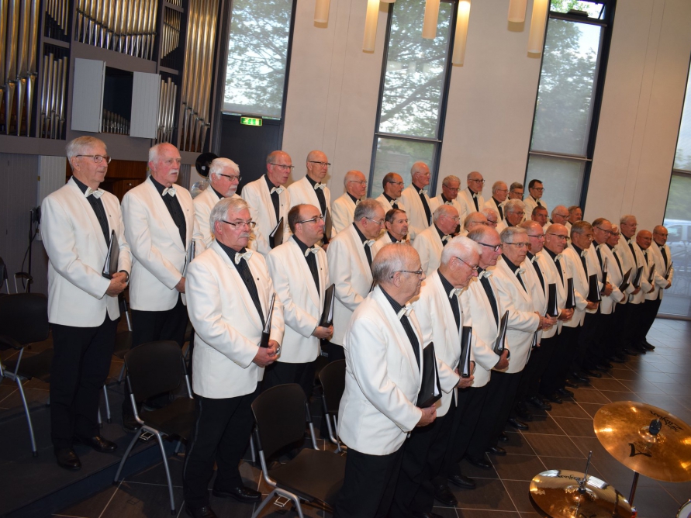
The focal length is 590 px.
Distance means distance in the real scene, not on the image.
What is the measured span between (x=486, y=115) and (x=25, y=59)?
7402 mm

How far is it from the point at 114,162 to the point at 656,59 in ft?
32.3

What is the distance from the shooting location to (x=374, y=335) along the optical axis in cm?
291

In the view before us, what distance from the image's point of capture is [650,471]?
3.10m

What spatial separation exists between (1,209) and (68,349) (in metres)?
3.43

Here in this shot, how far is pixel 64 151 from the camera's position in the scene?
6831 mm

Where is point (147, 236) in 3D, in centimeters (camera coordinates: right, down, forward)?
(-149, -17, 447)

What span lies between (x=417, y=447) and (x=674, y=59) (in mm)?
10690

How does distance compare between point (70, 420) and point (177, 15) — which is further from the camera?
point (177, 15)

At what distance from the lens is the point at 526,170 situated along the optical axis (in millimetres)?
10855

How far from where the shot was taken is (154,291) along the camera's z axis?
4535 millimetres

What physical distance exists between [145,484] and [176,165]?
2.35 metres

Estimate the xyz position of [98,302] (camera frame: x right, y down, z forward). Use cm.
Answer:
(-164, 29, 396)

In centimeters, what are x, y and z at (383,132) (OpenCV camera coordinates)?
(69, -226, 1057)

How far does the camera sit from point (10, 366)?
4.27 m

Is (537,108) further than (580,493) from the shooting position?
Yes

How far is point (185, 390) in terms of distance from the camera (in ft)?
17.2

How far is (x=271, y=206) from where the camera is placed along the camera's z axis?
6031 mm

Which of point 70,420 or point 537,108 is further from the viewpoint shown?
point 537,108

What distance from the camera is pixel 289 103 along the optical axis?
1010 centimetres

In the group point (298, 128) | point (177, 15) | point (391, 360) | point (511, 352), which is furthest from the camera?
point (298, 128)

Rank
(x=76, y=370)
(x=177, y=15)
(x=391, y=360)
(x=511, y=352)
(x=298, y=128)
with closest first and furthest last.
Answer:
(x=391, y=360) → (x=76, y=370) → (x=511, y=352) → (x=177, y=15) → (x=298, y=128)

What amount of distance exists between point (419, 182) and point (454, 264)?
175 inches
